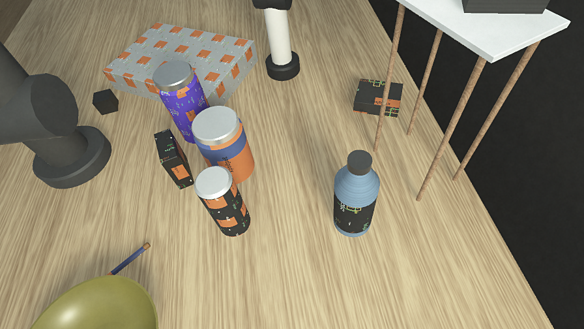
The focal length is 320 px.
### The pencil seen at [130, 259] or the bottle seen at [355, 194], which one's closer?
bottle

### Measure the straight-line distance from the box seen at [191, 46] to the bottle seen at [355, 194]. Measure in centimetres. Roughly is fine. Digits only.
56

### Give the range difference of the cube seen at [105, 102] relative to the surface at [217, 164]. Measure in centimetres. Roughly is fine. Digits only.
18

